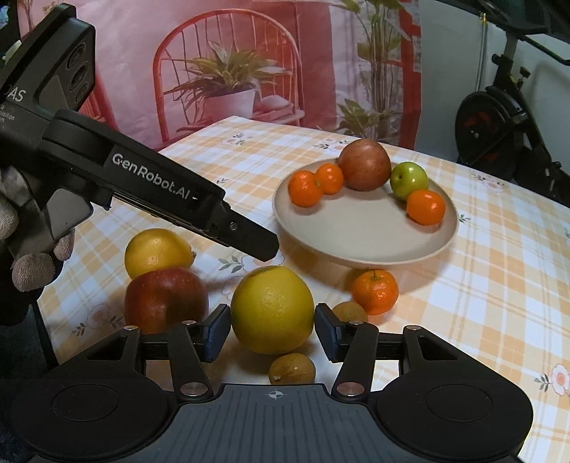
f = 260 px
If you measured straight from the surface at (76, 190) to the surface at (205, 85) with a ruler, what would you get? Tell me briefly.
About 63.8 centimetres, straight-line.
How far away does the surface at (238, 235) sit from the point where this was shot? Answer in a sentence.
It's 14.6 centimetres away.
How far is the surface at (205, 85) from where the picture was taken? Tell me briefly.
About 59.5 centimetres.
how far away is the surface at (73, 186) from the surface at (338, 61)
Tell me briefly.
Roughly 82.2 centimetres.
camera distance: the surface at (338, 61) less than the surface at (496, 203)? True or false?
false
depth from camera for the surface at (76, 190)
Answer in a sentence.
I'd estimate 10.7 centimetres.
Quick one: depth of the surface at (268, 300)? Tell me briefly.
Close to 13.2 centimetres.
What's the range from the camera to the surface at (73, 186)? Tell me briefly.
Roughly 10.5 centimetres.
